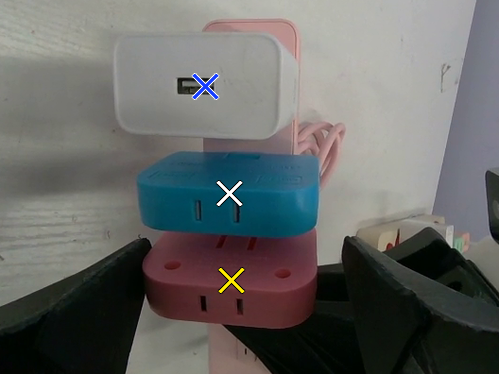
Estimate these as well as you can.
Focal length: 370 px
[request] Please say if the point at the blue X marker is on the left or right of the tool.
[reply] left
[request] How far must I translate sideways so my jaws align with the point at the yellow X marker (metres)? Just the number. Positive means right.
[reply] -0.004
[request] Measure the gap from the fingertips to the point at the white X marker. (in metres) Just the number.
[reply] 0.039
